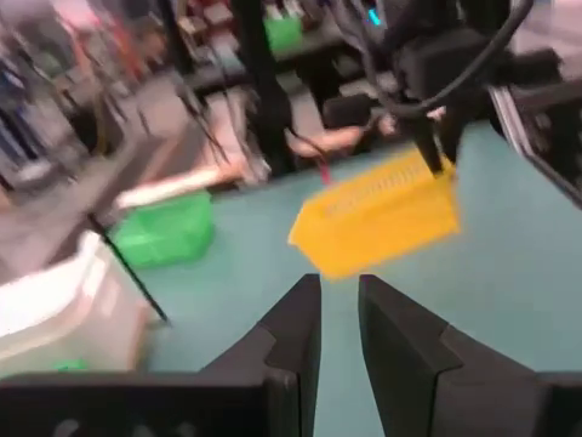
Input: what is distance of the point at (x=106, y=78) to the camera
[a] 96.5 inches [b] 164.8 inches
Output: b
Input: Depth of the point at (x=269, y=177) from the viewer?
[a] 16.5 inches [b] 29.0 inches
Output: b
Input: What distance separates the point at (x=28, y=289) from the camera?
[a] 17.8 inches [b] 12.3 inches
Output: a
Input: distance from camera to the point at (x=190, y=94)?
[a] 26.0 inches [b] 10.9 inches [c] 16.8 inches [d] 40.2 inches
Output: d
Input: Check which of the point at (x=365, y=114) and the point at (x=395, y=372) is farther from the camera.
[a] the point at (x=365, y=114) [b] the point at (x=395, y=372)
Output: a
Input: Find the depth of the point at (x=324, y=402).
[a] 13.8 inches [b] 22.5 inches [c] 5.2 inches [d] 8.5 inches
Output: a
